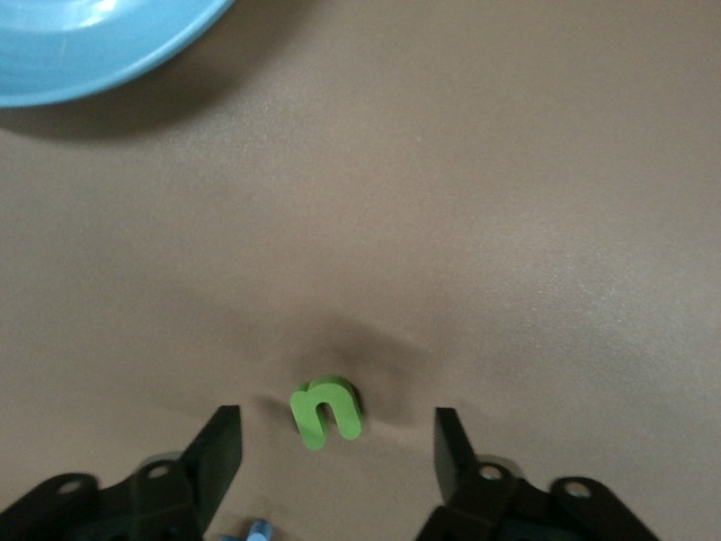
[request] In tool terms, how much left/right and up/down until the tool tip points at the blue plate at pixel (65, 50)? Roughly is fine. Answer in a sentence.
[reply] Shift it 9 cm left and 14 cm up.
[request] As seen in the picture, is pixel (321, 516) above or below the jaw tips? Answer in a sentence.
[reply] Pixel (321, 516) appears below the jaw tips in the picture.
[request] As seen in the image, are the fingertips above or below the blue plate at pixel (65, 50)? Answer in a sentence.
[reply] In the image, the fingertips are below the blue plate at pixel (65, 50).
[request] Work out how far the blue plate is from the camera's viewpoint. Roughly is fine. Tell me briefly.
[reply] Around 15 cm.
